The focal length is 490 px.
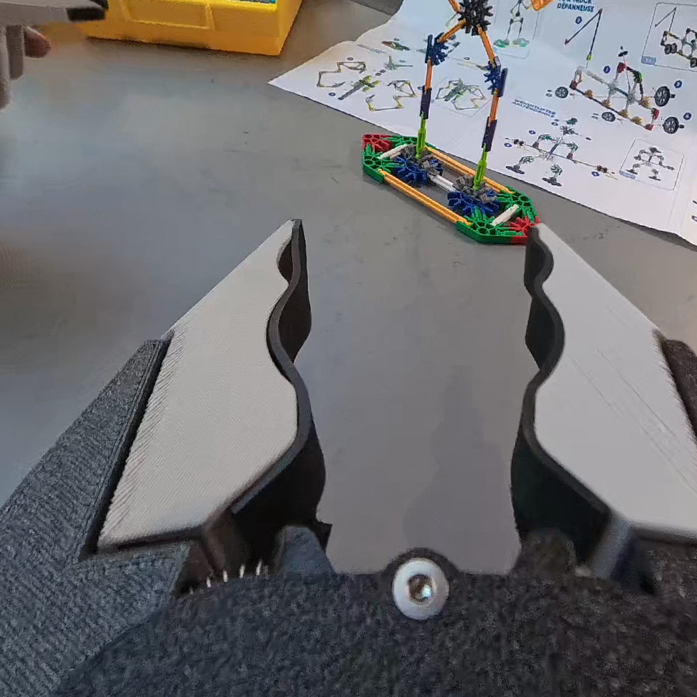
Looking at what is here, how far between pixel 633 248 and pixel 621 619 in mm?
326

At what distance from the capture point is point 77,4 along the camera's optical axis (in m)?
0.23

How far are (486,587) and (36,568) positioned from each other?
2.07 inches

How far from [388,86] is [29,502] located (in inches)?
18.30

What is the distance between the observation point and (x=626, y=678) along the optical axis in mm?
47

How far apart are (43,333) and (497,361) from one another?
23.1cm

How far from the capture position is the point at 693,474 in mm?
64

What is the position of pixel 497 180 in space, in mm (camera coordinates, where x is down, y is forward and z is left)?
(-135, 354, -120)

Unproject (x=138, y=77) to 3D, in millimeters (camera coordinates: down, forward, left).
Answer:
(-249, 439, 184)

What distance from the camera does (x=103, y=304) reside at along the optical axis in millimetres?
281

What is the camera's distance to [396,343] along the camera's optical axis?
0.862 feet

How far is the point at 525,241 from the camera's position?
0.31 meters

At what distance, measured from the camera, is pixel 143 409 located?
0.09 metres

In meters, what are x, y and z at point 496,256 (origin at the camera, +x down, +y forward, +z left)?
(-0.063, 0.303, -0.100)

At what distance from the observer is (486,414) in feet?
0.78

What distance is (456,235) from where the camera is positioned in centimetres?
31.4
